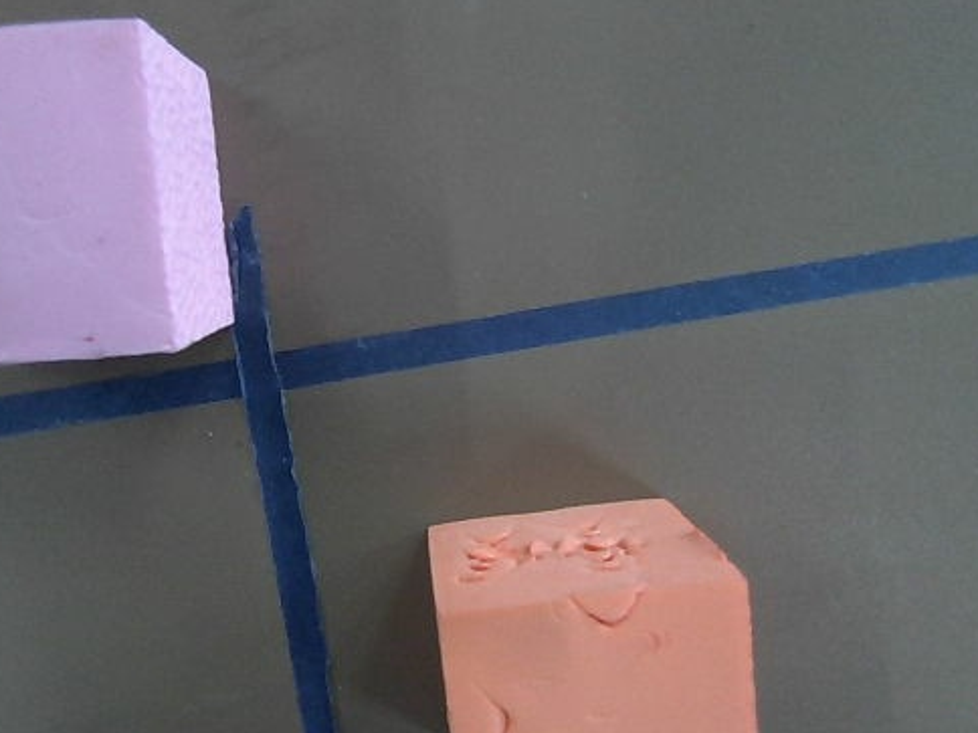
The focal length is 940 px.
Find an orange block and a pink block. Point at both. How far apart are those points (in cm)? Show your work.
Orange block: at (597, 622), depth ≈ 18.0 cm
Pink block: at (17, 194), depth ≈ 16.7 cm
Gap in the image plane ≈ 13.2 cm
Depth gap = 18.0 - 16.7 = 1.3 cm
Straight-line distance = √(gap in the image plane² + depth gap²) = √(13.2² + 1.3²) = 13.3 cm
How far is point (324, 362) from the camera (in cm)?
23.4
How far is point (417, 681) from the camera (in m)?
0.244
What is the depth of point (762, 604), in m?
0.248
